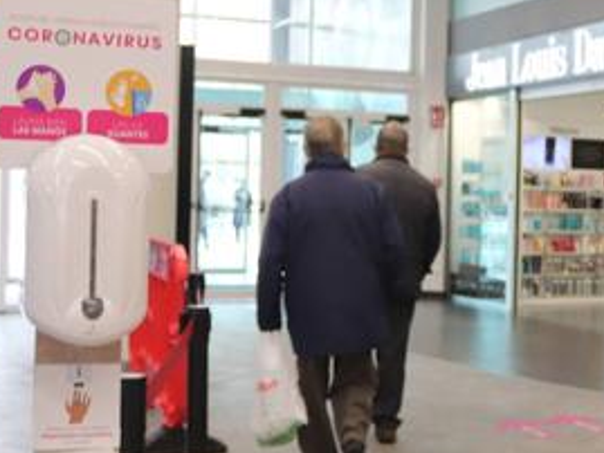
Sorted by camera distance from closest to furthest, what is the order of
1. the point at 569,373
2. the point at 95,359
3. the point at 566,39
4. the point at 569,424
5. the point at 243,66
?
the point at 95,359 < the point at 569,424 < the point at 569,373 < the point at 566,39 < the point at 243,66

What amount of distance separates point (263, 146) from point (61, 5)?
1095 centimetres

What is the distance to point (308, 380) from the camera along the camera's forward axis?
4.47 metres

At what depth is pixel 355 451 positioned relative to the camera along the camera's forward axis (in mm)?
4451

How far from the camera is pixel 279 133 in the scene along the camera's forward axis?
13.3 meters

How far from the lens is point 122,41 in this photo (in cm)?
240

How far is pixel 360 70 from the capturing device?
13437 mm

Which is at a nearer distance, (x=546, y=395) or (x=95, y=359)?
(x=95, y=359)

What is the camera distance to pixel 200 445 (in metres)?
3.96

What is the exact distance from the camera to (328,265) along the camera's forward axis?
4.35 metres

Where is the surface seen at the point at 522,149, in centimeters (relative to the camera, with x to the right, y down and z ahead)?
(235, -83, 1222)

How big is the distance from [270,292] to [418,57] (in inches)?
383

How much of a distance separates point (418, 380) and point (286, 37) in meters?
7.10

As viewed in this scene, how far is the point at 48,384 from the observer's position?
76.4 inches

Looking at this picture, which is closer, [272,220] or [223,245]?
[272,220]

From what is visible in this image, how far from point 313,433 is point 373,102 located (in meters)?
9.49

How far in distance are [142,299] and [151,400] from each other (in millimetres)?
2894

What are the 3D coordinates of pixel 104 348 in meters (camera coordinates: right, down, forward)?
(-0.32, 0.20, 1.95)

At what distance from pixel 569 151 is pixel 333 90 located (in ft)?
9.41

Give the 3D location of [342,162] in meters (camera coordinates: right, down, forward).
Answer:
(0.16, -0.25, 4.53)

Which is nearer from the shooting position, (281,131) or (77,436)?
(77,436)

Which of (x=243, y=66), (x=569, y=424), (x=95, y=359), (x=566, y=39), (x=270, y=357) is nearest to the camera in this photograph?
(x=95, y=359)

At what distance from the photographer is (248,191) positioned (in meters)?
13.5
